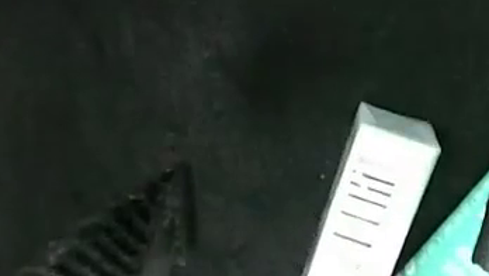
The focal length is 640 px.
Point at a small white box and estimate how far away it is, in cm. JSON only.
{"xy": [392, 151], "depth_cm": 13.6}
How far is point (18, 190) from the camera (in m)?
0.167
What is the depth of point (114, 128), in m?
0.154
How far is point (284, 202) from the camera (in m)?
0.154
